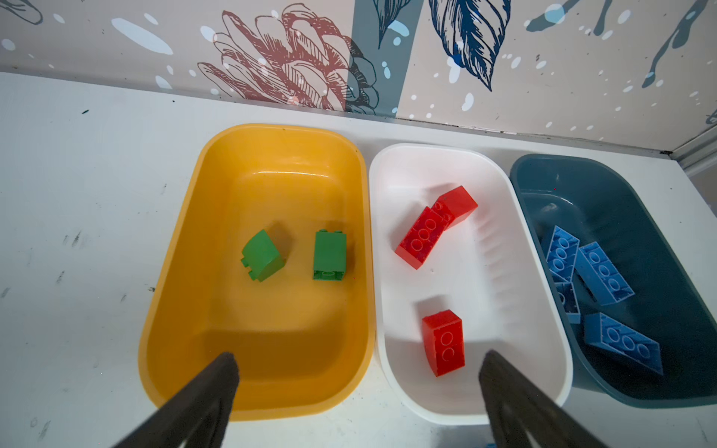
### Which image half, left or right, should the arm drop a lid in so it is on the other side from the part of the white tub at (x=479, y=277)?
Left

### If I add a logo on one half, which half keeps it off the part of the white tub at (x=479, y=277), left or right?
Left

